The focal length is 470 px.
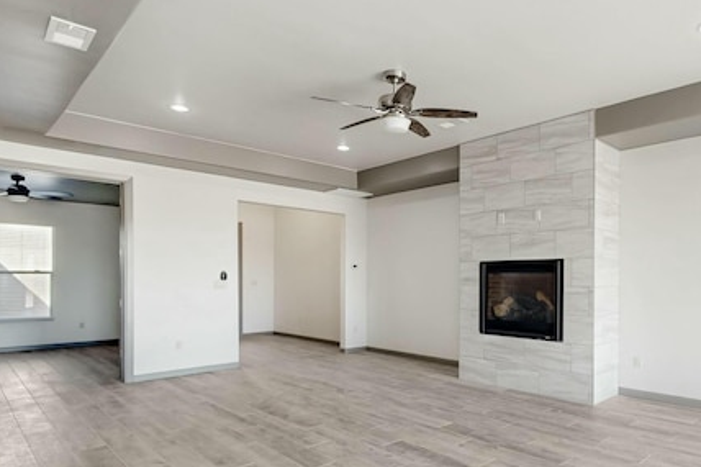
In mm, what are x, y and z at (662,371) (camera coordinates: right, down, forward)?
(3181, 1394, 4341)

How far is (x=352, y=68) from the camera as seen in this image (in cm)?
390

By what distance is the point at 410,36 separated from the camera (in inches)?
134

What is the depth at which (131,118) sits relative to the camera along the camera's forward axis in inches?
217

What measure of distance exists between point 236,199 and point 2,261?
4873 mm

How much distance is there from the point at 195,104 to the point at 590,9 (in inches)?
140

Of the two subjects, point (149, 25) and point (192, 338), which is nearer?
point (149, 25)

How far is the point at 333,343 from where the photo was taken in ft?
29.5

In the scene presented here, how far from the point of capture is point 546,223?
4.87 m

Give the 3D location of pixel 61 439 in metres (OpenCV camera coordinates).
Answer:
(-2.23, 1.64, 3.92)

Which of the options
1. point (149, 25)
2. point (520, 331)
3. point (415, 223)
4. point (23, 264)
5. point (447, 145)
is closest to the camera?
point (149, 25)

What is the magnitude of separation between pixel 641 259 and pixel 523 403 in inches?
77.1

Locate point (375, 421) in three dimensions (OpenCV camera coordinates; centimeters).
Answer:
(24, 167, 407)

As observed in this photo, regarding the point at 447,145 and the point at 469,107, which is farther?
the point at 447,145

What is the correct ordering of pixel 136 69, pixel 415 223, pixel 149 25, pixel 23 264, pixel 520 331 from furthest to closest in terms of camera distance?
1. pixel 23 264
2. pixel 415 223
3. pixel 520 331
4. pixel 136 69
5. pixel 149 25

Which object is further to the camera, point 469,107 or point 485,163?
point 485,163

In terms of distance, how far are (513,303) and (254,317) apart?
265 inches

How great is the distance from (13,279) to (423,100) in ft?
26.7

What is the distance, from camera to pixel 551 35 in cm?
325

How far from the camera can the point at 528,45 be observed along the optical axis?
11.2 ft

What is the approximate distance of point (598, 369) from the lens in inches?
172

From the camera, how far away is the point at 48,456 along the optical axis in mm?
3567

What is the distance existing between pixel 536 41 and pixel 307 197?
4845 millimetres
